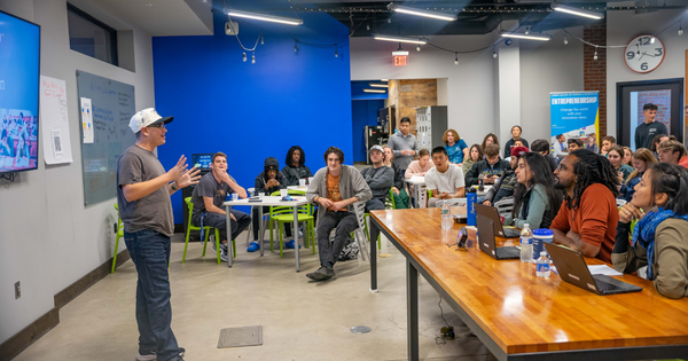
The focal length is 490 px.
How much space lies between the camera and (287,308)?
4.02m

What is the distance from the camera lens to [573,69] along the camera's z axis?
998 centimetres

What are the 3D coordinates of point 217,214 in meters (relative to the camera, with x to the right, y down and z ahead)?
(-1.43, 0.39, 5.57)

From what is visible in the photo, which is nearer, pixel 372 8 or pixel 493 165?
pixel 493 165

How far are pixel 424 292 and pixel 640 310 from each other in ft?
8.90

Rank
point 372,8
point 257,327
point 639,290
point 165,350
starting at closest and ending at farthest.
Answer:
point 639,290
point 165,350
point 257,327
point 372,8

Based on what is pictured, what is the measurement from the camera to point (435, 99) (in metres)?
12.3

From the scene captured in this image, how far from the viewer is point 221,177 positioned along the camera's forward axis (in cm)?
563

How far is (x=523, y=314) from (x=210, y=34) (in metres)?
7.22

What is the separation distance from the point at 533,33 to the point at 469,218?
21.9 feet

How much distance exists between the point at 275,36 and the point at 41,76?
4.44 m

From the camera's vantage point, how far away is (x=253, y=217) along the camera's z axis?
6758 millimetres

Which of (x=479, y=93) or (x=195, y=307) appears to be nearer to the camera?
(x=195, y=307)

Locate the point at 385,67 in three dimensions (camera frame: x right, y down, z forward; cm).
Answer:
(83, -226, 981)

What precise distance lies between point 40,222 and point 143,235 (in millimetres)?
1205

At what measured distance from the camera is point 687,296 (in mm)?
1770

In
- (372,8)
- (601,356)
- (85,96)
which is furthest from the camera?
(372,8)

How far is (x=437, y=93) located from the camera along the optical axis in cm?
1172

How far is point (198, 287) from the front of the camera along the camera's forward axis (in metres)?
4.73

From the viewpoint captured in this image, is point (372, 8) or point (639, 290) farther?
point (372, 8)

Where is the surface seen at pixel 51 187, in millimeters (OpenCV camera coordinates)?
(-2512, 59, 4227)

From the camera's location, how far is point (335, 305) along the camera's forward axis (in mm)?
4070

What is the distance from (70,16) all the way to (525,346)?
5505mm
